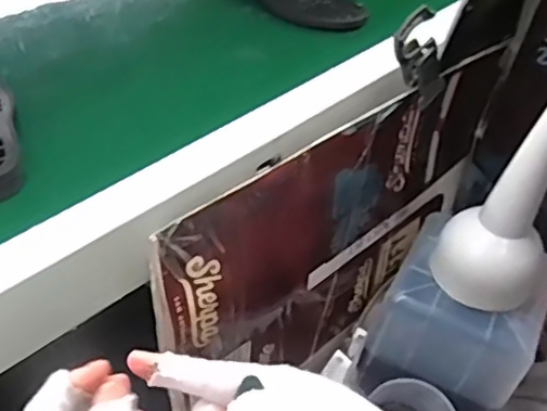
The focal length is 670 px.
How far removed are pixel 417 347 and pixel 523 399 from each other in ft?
0.578

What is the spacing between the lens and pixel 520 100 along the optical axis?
73.8cm

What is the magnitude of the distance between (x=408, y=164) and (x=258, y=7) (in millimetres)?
238

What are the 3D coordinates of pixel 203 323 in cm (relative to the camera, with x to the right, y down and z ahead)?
(-6.3, 10.5, 58.2)

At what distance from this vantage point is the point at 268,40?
731 millimetres

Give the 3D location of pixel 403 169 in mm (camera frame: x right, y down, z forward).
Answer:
(135, -37, 725)

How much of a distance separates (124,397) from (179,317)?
0.232 m

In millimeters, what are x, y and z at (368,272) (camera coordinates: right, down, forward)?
(110, 80, 796)

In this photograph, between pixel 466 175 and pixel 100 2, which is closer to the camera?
pixel 100 2

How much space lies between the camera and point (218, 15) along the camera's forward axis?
29.33 inches

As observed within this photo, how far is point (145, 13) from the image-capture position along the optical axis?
29.27 inches

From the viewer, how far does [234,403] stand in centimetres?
33.4

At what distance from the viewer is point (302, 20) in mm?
735

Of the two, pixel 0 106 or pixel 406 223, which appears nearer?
pixel 0 106

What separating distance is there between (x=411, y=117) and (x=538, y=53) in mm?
137

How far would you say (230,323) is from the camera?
2.027 ft

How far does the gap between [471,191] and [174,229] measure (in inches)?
17.74

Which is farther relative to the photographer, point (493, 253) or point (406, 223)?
point (406, 223)

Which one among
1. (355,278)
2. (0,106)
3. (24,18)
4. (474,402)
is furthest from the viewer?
(355,278)

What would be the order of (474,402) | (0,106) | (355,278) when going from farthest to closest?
(355,278)
(474,402)
(0,106)

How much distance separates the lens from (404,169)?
0.728m

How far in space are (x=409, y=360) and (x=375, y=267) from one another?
0.566 ft

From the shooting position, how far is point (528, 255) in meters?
0.598
